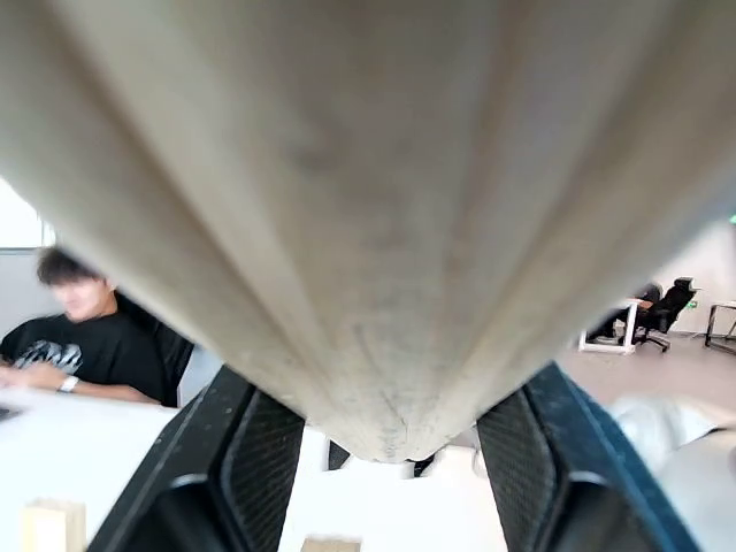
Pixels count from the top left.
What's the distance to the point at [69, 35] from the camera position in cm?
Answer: 3.2
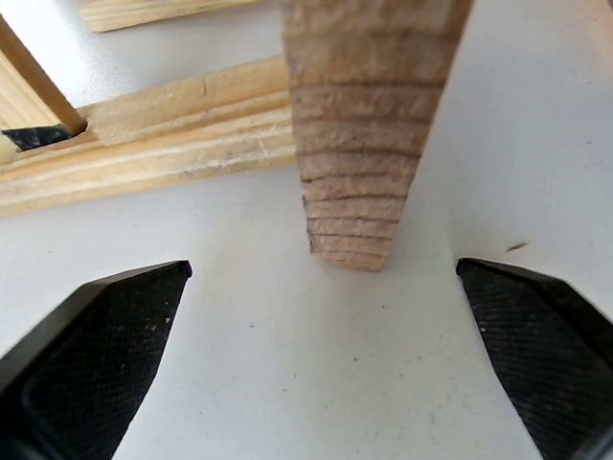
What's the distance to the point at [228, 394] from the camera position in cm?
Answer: 9.1
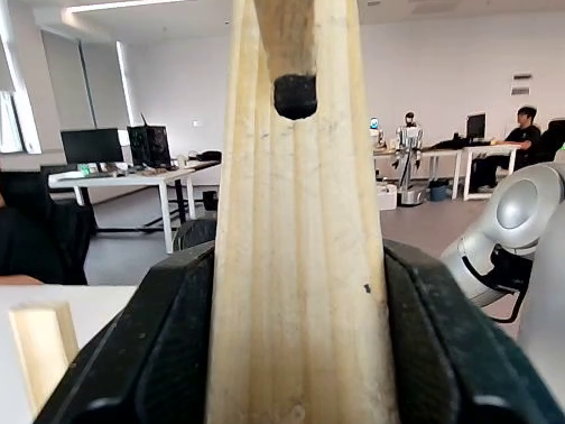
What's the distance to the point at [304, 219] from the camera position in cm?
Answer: 7.9
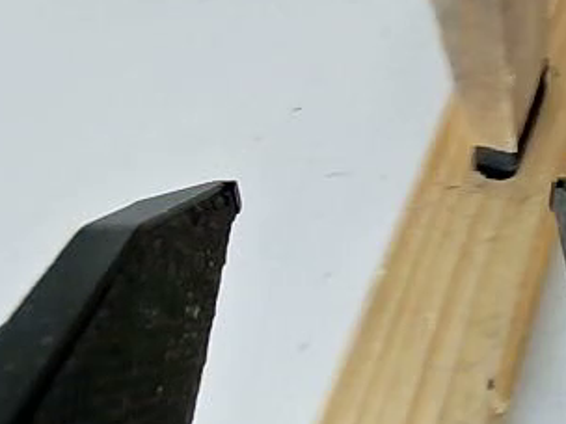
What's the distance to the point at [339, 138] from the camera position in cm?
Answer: 15.1
